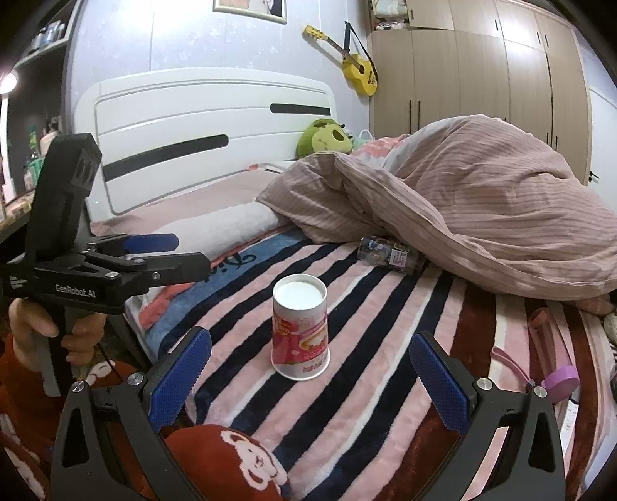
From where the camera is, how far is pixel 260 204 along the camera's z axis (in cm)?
62.2

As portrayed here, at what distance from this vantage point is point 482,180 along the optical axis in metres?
0.380

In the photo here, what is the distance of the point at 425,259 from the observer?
531 millimetres

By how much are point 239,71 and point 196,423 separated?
1210mm

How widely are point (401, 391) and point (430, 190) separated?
440 millimetres

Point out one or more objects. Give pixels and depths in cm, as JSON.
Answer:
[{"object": "white headboard", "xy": [193, 127], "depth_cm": 72.5}]

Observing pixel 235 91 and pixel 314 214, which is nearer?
pixel 314 214

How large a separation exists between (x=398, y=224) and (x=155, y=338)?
510 millimetres

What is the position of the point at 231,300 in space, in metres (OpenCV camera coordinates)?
(-0.138, 0.071, 0.410)

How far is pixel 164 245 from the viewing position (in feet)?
0.703

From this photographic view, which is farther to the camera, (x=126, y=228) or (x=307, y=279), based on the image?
(x=126, y=228)

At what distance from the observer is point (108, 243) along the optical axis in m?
0.157

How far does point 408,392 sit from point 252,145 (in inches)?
42.07

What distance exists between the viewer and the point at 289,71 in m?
1.084

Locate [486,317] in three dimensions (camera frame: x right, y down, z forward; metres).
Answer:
(0.325, 0.102, 0.331)

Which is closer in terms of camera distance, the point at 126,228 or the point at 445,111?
the point at 126,228

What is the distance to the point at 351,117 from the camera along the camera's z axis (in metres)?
1.712

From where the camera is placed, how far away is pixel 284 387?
0.895ft
